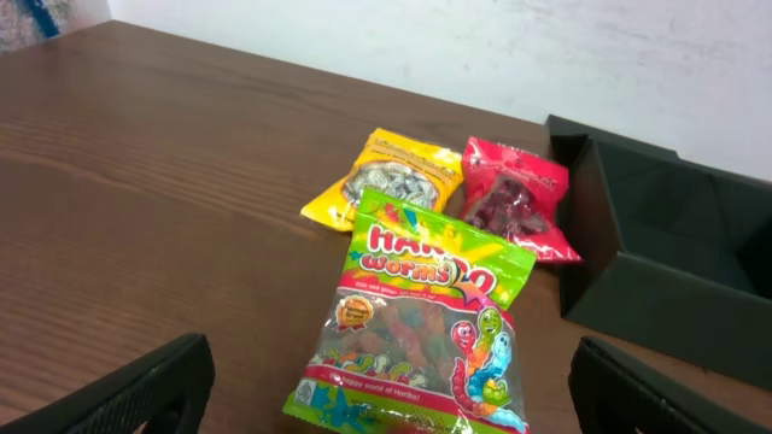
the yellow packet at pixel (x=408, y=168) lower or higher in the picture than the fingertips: higher
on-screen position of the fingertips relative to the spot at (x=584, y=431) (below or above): above
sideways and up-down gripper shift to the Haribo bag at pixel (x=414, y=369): right by 0.6 inches, down by 4.4 inches
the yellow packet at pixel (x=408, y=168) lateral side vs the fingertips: right
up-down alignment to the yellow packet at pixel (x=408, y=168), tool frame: down by 2.0 inches
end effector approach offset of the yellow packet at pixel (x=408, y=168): 11.3 inches
